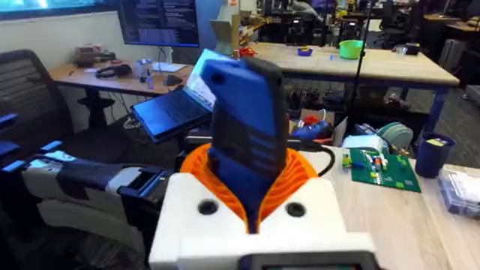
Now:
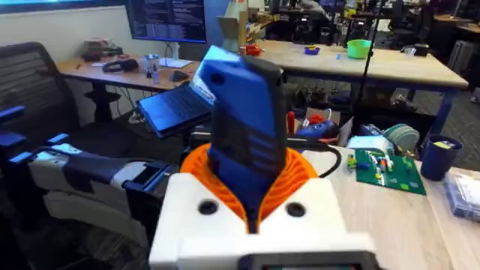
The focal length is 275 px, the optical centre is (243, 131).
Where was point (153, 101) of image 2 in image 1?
[147, 106]
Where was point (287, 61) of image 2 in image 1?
[281, 62]
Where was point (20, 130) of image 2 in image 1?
[13, 138]
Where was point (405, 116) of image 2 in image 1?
[398, 115]
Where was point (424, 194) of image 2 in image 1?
[419, 192]
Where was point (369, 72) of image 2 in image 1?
[362, 72]
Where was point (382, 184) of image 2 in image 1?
[378, 182]
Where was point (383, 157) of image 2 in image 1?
[378, 155]
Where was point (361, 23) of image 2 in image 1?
[352, 24]
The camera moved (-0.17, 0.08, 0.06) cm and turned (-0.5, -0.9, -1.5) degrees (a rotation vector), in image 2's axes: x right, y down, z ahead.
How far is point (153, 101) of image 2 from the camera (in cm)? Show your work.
In image 1: (147, 106)
Lens distortion: small
Without the rotation = (147, 106) rotated by (0.5, 0.9, 1.5) degrees = (152, 101)
Shift in x = 152 - 153 = -1 px, too small to triangulate
Estimated depth ~ 114.1 cm
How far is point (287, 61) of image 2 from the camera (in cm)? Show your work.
In image 1: (281, 62)
Lens distortion: small
Without the rotation = (281, 62) rotated by (0.5, 0.9, 1.5) degrees = (287, 60)
Shift in y = 60 - 61 = -1 px, too small to triangulate
Estimated depth ~ 222.0 cm
